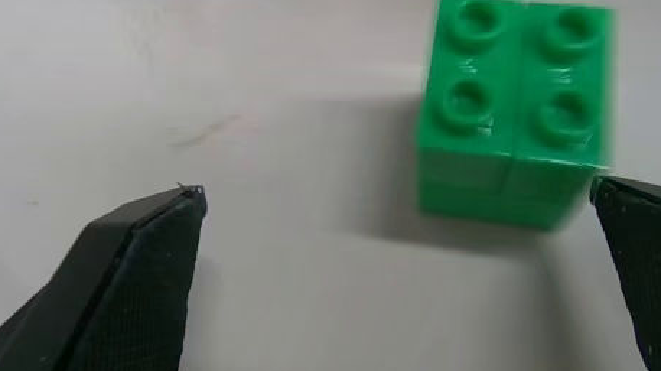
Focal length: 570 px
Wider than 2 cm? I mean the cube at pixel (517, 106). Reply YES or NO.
YES
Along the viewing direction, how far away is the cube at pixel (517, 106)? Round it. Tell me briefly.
The range from the camera to the cube at pixel (517, 106) is 0.10 m.
